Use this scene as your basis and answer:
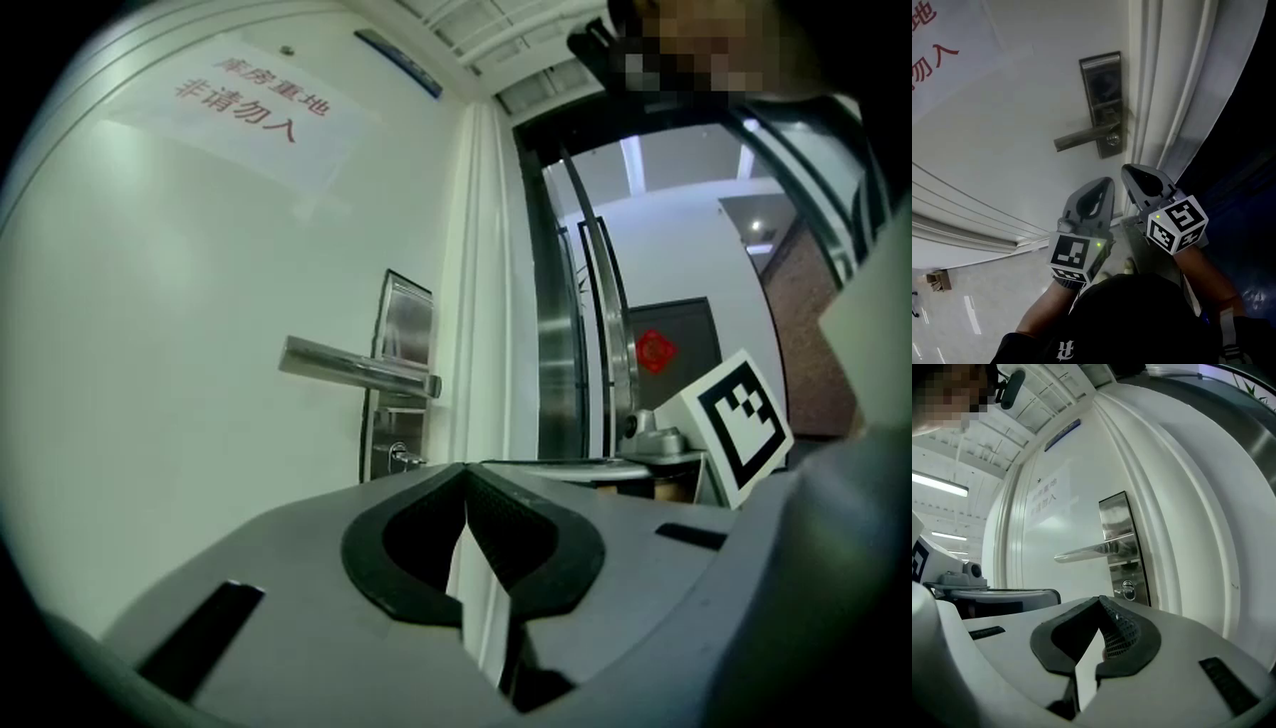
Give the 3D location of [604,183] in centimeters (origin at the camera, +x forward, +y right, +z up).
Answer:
(197.4, 188.8, 231.0)

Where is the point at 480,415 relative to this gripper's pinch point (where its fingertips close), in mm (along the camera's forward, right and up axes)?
(165, 21, -17)

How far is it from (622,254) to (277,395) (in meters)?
2.894

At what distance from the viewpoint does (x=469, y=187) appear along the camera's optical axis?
1.135ft

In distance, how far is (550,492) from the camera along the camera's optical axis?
0.235 ft

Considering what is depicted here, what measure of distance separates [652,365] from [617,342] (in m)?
1.800

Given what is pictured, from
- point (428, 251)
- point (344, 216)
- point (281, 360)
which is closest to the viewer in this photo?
point (281, 360)

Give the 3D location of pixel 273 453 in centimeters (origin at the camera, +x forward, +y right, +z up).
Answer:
(13.2, -14.6, -7.2)

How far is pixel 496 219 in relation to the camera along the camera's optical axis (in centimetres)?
37.2

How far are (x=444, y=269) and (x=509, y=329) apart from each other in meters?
0.137

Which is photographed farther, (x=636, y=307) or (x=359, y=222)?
(x=636, y=307)

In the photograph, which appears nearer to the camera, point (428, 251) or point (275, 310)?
point (275, 310)

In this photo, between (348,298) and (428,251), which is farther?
(428,251)

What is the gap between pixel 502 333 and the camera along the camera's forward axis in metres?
0.324

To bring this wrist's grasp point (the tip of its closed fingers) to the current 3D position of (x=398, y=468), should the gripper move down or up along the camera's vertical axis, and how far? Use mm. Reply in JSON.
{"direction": "down", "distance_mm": 58}

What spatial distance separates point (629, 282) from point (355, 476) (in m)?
2.700

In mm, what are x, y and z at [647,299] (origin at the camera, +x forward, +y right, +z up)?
(1755, 1952, 652)

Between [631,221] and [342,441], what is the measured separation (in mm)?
3217

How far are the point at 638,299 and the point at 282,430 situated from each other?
2.682 metres

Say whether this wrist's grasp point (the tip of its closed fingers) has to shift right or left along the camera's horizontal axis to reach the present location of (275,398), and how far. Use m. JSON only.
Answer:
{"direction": "left", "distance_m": 0.153}

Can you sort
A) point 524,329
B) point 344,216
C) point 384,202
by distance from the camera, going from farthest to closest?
point 524,329 > point 384,202 > point 344,216

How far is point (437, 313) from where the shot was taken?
28.6 centimetres

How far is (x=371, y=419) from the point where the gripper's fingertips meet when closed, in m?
0.127

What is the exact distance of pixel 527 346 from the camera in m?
0.470

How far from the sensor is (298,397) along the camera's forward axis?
15.4 centimetres

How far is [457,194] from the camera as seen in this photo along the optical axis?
0.343 metres

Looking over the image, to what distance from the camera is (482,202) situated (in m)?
0.358
